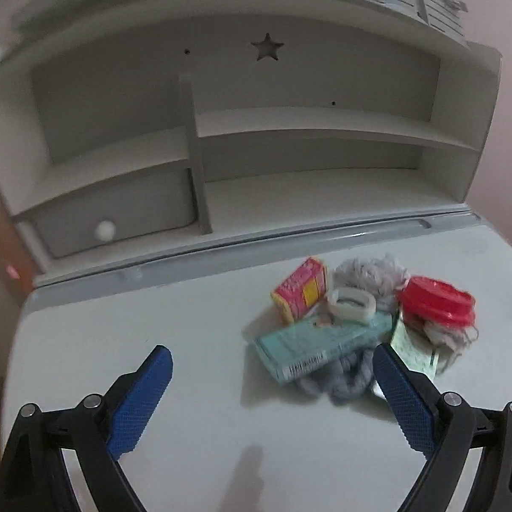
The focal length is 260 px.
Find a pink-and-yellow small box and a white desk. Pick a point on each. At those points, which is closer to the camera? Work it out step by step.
Pink-and-yellow small box: pixel (301, 288), depth: about 20.3 cm
White desk: pixel (142, 322), depth: about 22.9 cm
Compare the depths: 20.3 < 22.9
Closer: pink-and-yellow small box
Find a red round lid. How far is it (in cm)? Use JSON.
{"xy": [436, 299], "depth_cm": 18.9}
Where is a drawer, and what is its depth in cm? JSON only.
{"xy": [112, 216], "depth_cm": 27.1}
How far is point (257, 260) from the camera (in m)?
0.287
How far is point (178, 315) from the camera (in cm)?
23.6
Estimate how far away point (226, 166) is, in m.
0.402
